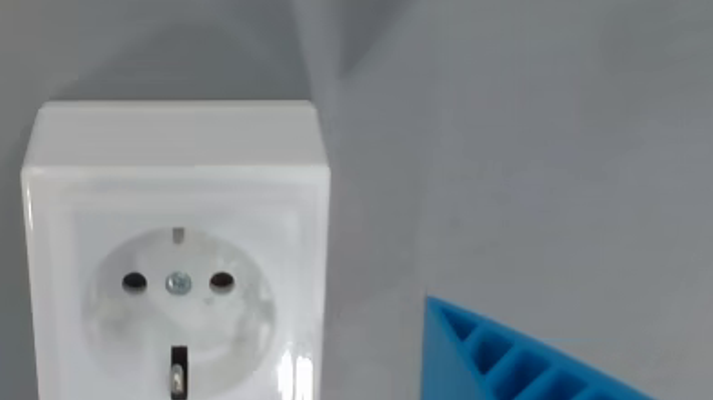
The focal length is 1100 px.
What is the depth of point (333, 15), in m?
0.246
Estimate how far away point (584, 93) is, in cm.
25.4
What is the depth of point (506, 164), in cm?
26.2
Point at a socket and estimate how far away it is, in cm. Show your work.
Location: (177, 217)
Edge pixels: (30, 266), (324, 266)
Span in pixels = 324 - 30 = 294 px
Real span: about 6.0 cm
Depth = focal length * real span / span in pixels = 1100 * 6.0 / 294 = 22.4 cm
